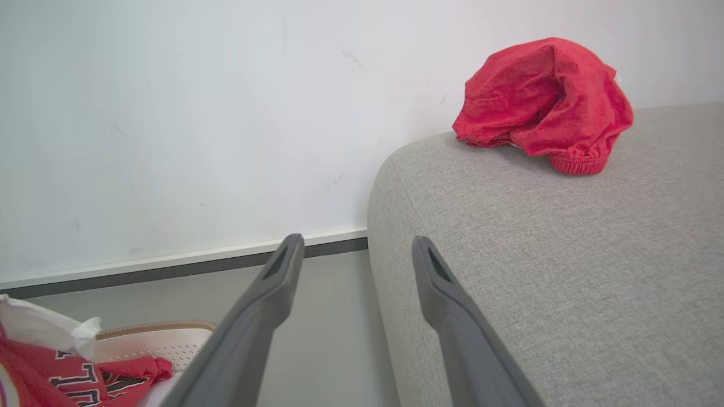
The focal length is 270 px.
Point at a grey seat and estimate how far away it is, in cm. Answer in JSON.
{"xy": [584, 255], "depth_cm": 18.8}
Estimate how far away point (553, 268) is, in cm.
18.7
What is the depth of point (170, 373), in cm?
43.9
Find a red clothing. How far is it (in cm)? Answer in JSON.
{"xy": [546, 105], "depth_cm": 25.7}
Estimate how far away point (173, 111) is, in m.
0.465
